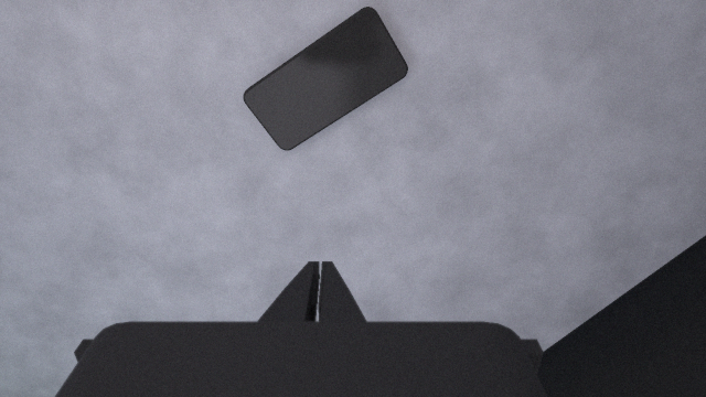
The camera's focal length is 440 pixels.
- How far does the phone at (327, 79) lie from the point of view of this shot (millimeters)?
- 391 mm
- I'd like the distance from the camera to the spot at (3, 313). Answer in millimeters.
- 519 mm
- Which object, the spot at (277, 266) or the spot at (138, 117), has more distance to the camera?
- The spot at (277, 266)
